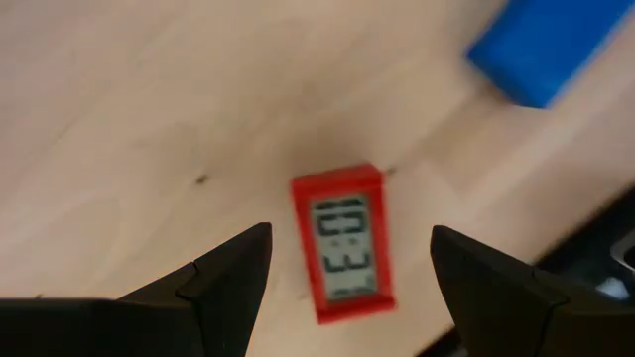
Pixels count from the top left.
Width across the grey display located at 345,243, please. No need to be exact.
about 0.02 m
